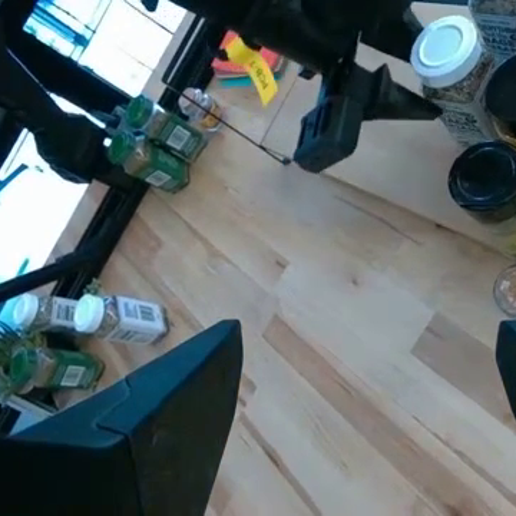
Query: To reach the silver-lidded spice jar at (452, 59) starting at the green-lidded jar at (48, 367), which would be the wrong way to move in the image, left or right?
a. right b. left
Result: b
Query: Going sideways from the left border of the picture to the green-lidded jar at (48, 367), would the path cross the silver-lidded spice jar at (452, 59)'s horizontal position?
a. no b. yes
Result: a
